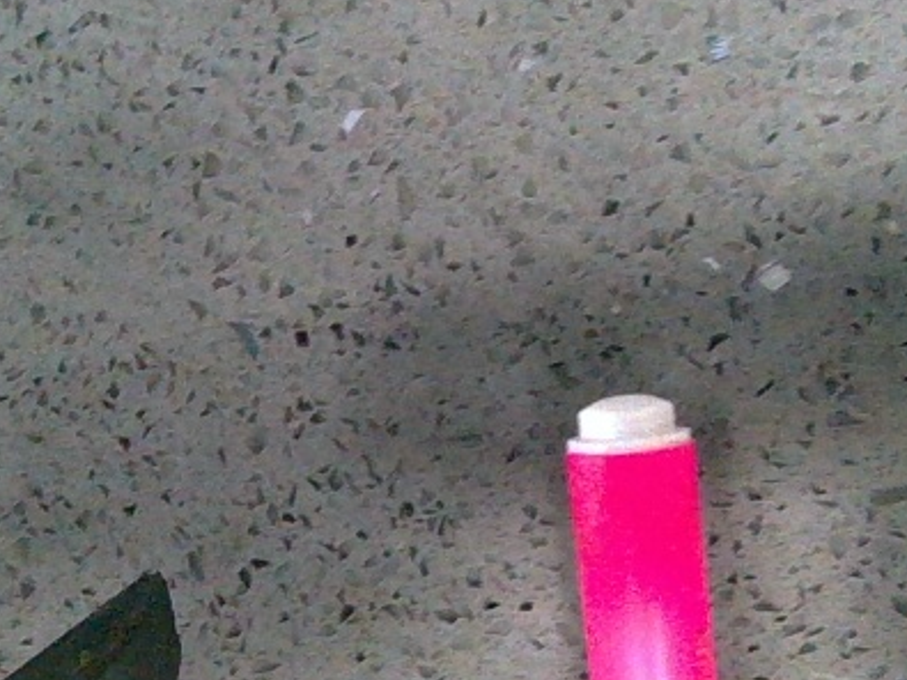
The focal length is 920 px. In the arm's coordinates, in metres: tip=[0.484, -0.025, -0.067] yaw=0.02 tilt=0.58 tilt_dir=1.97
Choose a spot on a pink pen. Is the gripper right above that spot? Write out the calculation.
Pink pen: pixel (630, 458)
Spot straight below the gripper: (554, 575)
Gap right in the image ≈ 0.010 m
Gap up in the image ≈ 0.017 m
Image right, in the arm's axes = (cos(yaw), sin(yaw)) = (cos(0.02), sin(0.02)) = (1.000, 0.020)
Image up, in the arm's axes = (-sin(yaw), cos(yaw)) = (-0.020, 1.000)
Move = gap right * image right + gap up * image up = 0.010 * (1.000, 0.020) + 0.017 * (-0.020, 1.000) = (0.010, 0.017) m
Target = tip + move = (0.484, -0.025) + (0.010, 0.017) = (0.494, -0.008) m
Distance to move = sqrt(0.010^2 + 0.017^2) = 0.01972 m
Lined up (within 0.02 m)? 0.01972 < 0.02, so yes
